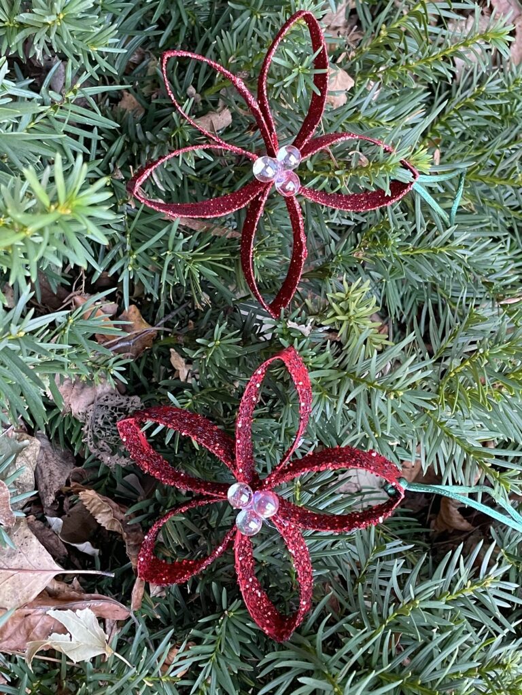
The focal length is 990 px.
**Before the grasp: does the red petal loop at [317, 79] fit within a 5 cm grip aperture?**
yes

**the flower center at [280, 170], width**
Looks like 1.9 cm.

**How long is the red petal loop at [317, 79], measured along its longest visible side?**
Looks like 5.0 cm.

